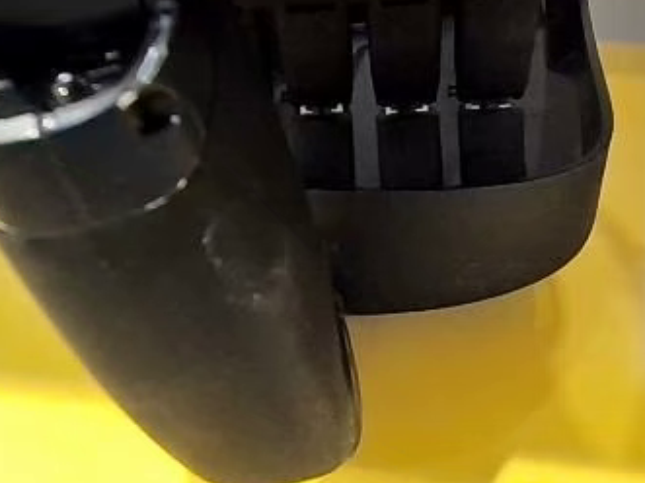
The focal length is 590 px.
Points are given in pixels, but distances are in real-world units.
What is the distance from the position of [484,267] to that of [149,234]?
73 millimetres

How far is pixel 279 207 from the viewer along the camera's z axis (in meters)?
0.06

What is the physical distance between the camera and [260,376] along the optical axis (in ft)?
0.23

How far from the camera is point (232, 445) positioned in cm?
7.5

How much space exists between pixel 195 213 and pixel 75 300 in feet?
0.05

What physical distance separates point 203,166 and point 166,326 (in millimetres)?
18

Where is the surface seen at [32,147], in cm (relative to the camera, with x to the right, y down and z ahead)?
(-2.4, -0.8, 5.0)

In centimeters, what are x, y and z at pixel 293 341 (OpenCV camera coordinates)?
(-0.3, 1.1, 6.9)

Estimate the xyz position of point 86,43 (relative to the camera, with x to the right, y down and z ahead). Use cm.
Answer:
(-2.1, -1.8, 5.4)

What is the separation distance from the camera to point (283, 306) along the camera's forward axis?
66mm

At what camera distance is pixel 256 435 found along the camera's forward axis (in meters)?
0.07

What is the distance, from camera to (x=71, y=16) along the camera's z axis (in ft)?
0.17

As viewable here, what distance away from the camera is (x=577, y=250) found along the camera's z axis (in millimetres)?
118

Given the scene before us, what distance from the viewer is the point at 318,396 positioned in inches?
2.99

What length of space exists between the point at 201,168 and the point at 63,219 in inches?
0.50

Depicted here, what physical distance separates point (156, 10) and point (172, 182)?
1.5 centimetres

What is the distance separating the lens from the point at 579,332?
0.15 m
